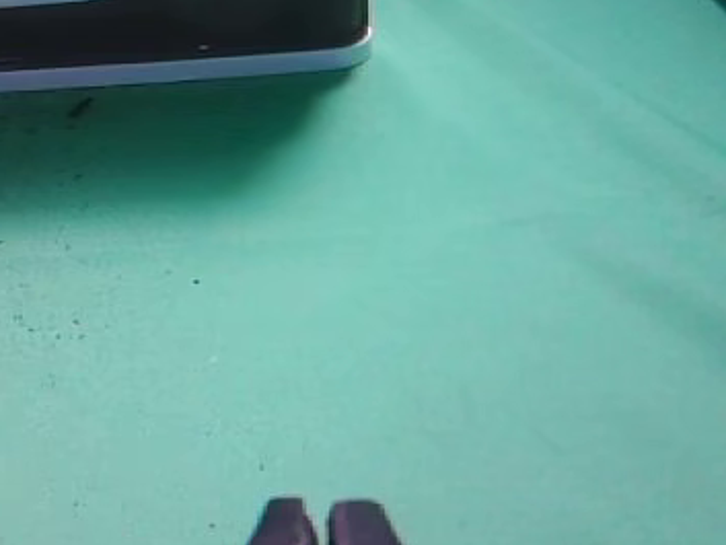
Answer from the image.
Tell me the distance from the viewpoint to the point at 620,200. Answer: Roughly 40.1 centimeters.
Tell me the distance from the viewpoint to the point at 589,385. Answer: Roughly 32.8 centimeters.
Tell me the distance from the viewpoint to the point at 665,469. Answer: Roughly 30.2 centimeters.
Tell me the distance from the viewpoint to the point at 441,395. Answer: Roughly 32.7 centimeters.
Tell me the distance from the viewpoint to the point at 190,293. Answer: Roughly 37.2 centimeters.
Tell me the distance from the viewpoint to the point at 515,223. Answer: Roughly 39.3 centimeters.
